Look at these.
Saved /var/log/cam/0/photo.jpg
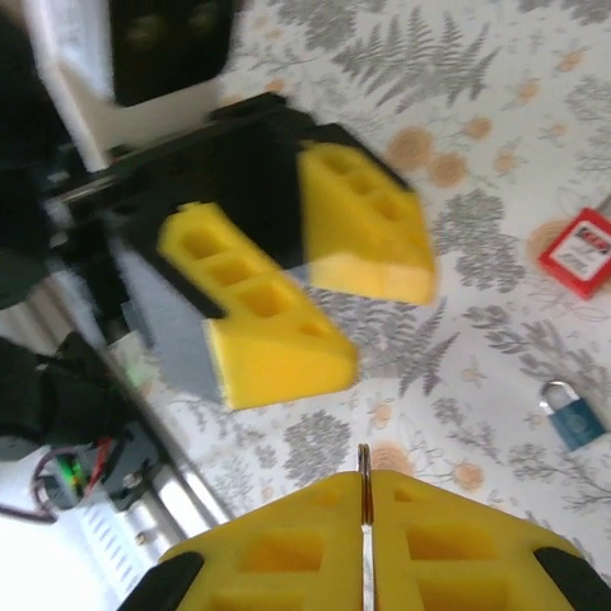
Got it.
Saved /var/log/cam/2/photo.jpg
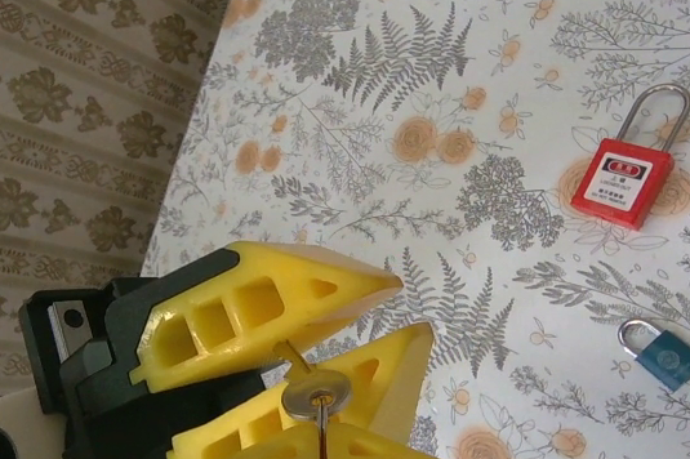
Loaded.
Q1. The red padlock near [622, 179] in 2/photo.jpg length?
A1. approx. 9.0cm

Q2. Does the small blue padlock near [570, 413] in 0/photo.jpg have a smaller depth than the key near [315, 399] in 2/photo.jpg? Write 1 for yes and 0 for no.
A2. 0

